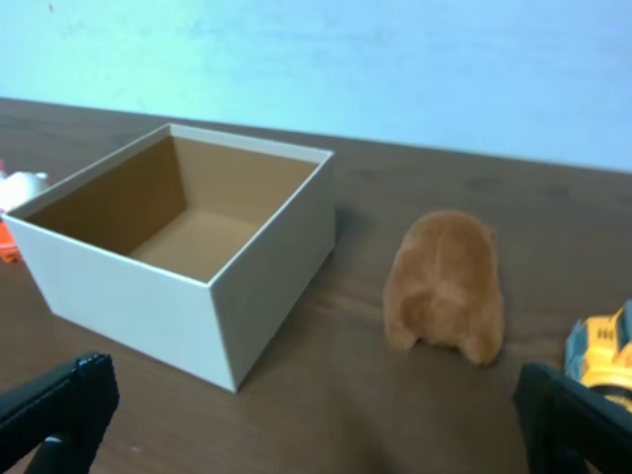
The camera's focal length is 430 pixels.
From where the picture was taken, the spot at <173, 328> is about 27.5 centimeters away.
Out of the spot at <603, 328> and the spot at <175, 103>, closest to the camera is the spot at <603, 328>.
The distance from the camera to the spot at <90, 41> is 69.1 centimeters.
A string stretched from the spot at <298, 381> to the spot at <175, 103> would measure 56.1 centimeters.
